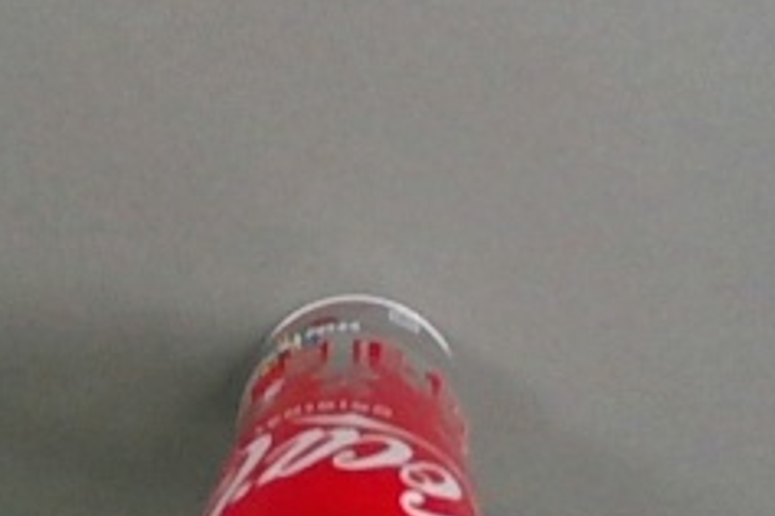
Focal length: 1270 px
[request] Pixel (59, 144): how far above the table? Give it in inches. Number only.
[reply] 0.0
